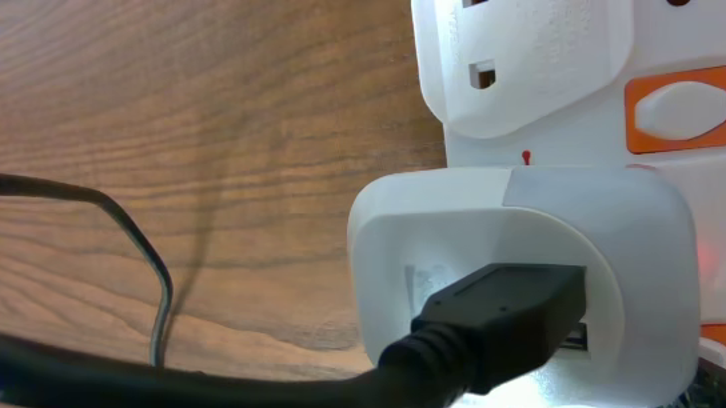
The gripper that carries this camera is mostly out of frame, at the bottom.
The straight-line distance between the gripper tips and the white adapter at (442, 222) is 4.2 cm.
